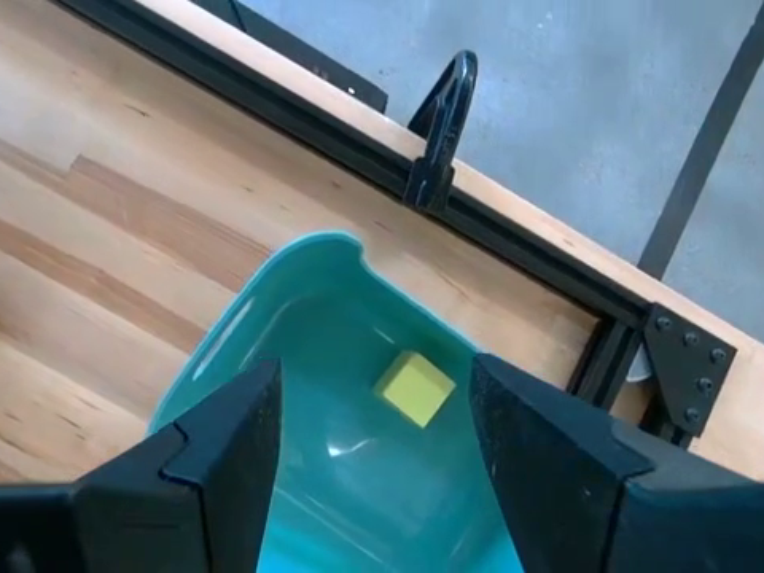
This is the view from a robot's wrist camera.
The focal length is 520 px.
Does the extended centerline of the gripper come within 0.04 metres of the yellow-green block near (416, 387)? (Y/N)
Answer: N
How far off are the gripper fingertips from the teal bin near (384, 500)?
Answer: Roughly 0.227 metres.
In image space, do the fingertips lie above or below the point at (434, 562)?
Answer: Above.
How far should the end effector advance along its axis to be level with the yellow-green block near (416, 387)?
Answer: Approx. 0.147 metres.
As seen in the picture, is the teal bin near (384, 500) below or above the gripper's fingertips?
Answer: Below.
